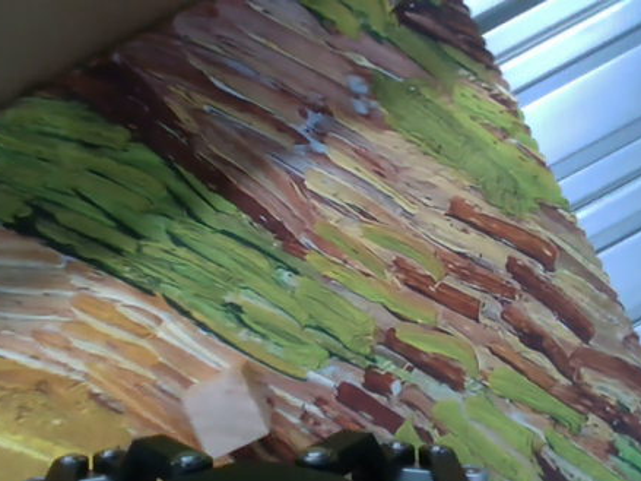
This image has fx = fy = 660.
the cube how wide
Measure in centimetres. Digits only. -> 3
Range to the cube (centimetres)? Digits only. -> 29
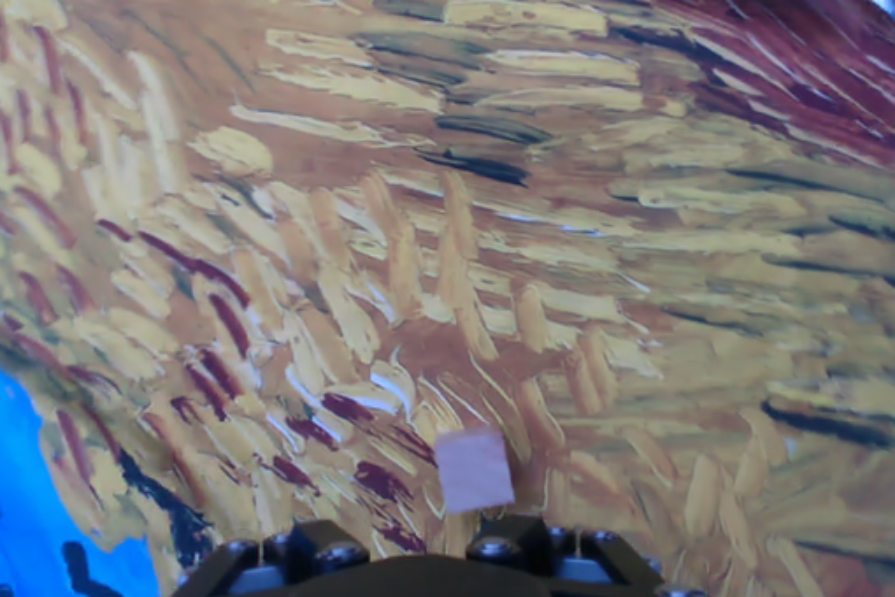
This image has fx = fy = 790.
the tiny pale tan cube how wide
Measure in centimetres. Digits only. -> 3
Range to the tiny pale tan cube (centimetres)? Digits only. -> 34
